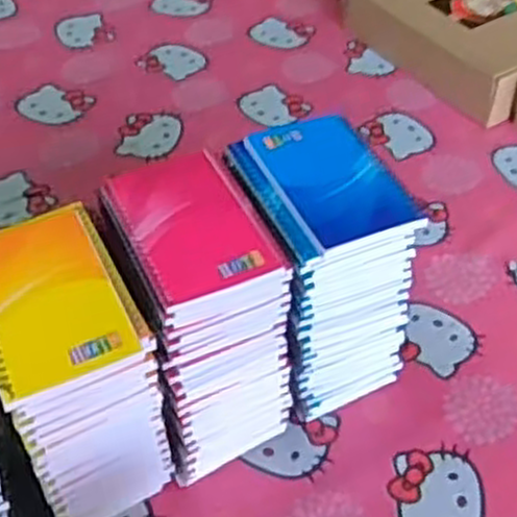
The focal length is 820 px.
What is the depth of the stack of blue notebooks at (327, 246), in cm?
65.2
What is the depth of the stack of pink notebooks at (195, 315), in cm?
61.9
